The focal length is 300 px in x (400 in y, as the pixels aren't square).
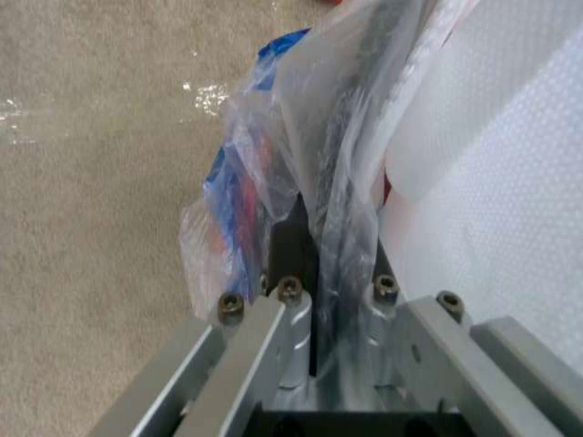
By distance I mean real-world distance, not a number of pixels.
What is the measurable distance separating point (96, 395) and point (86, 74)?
1.007 ft

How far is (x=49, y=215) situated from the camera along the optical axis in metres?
0.357

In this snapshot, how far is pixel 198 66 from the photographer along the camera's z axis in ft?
1.411

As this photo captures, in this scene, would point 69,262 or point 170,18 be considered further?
point 170,18

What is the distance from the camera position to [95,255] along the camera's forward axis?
37.5cm

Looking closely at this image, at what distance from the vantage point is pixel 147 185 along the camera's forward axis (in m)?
0.402

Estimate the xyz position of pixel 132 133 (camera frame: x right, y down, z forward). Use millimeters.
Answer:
(-212, -86, 396)

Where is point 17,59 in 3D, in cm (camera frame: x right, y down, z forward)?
(-32.3, -14.1, 35.0)

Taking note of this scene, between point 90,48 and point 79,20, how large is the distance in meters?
0.028

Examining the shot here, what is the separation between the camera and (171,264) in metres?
0.413

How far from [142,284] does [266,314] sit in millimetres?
370

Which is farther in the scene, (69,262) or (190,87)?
(190,87)

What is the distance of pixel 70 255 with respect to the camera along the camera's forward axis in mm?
365

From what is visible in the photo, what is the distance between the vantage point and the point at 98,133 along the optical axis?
380 millimetres

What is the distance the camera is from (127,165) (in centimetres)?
39.3

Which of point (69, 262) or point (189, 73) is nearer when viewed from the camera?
point (69, 262)

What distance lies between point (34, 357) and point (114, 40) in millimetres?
311

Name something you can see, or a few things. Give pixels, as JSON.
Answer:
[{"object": "clear liner bag", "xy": [316, 181]}]
